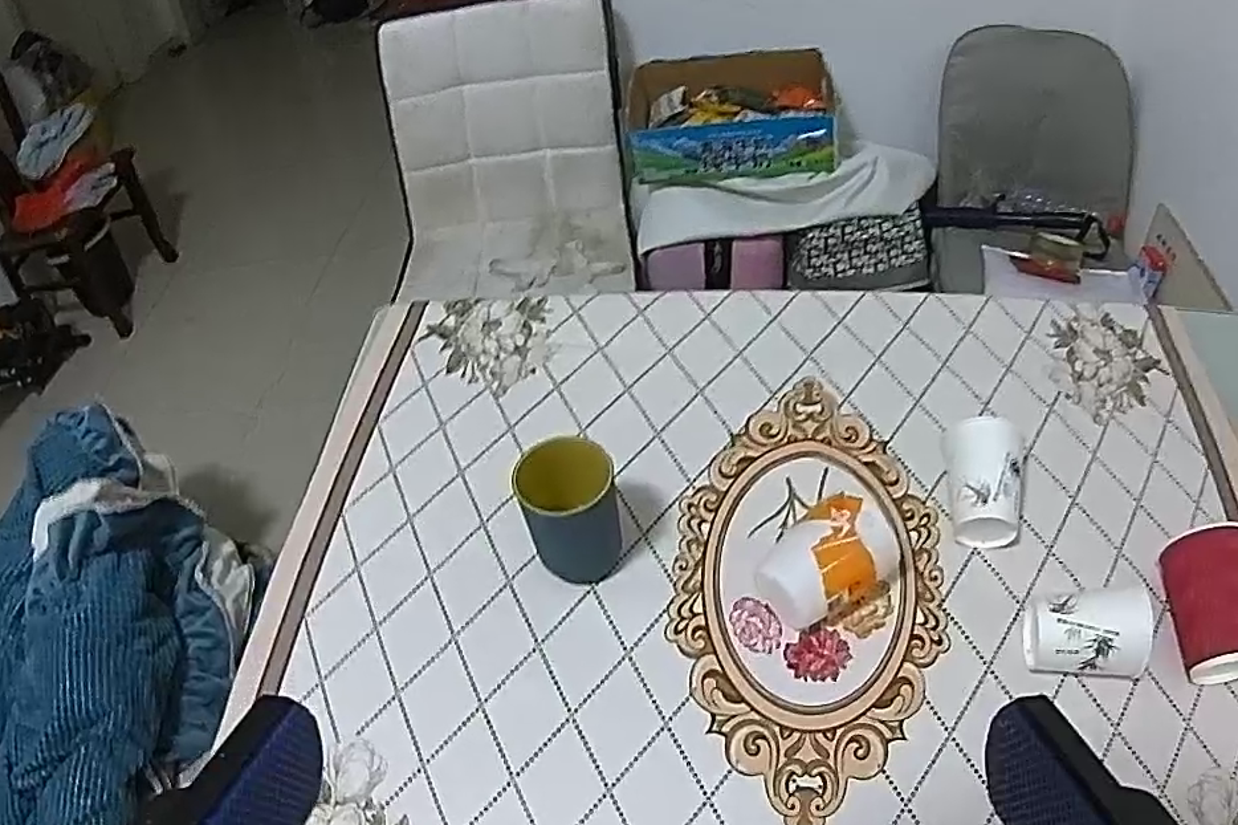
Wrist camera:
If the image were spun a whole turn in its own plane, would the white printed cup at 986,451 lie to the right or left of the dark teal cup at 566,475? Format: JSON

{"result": "right"}

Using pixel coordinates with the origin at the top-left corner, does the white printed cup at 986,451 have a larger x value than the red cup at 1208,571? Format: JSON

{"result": "no"}

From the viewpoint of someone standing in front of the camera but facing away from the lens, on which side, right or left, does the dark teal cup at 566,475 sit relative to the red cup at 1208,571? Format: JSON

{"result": "left"}

